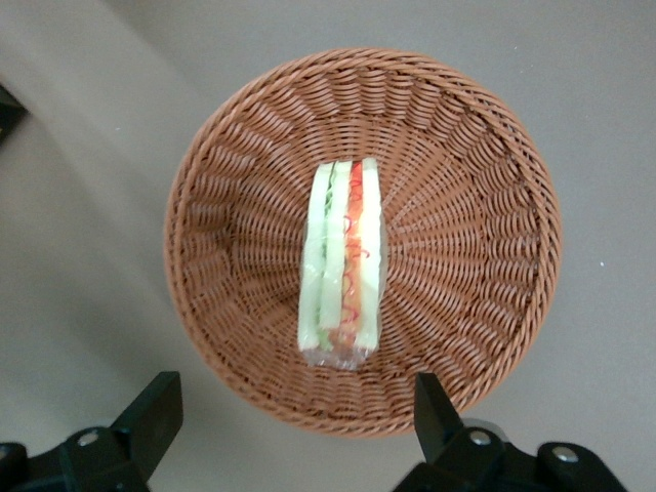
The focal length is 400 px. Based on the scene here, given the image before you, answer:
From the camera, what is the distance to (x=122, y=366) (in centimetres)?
37.9

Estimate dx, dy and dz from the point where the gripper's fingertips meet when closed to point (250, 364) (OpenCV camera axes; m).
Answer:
(-0.054, 0.041, 0.165)

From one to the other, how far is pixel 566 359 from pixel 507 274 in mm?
114

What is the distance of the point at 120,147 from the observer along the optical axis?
0.344 m

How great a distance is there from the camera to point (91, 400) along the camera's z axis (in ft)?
1.267

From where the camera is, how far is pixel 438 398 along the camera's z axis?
0.125 metres

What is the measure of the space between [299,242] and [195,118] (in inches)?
5.45

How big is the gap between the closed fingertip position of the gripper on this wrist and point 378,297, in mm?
92

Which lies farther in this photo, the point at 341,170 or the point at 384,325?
the point at 384,325

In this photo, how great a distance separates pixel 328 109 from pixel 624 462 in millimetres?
414

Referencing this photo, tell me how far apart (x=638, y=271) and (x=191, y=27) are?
1.402ft

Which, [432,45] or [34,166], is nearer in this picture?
[432,45]

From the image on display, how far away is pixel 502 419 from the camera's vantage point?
366 millimetres

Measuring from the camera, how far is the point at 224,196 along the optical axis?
324 mm

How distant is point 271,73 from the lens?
0.276 m

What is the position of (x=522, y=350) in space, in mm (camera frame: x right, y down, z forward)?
(142, 73, 294)

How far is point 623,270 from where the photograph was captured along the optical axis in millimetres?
337

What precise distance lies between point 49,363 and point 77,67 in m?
0.275

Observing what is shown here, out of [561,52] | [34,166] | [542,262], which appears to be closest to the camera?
[542,262]

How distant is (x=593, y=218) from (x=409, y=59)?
0.207 m

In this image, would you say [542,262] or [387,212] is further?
[387,212]

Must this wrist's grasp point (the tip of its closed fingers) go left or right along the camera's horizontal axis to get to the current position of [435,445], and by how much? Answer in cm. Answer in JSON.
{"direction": "right", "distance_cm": 4.3}

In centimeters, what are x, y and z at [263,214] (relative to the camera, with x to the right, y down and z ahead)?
(-5.6, -3.1, 33.4)

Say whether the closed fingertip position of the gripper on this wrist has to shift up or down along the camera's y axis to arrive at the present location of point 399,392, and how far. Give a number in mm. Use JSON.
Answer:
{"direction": "down", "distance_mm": 65}

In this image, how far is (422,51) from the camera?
0.318m

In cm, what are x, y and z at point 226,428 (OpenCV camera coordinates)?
(-10.1, 17.2, 38.3)

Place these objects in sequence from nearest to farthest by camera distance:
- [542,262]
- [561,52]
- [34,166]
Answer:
[542,262] → [561,52] → [34,166]
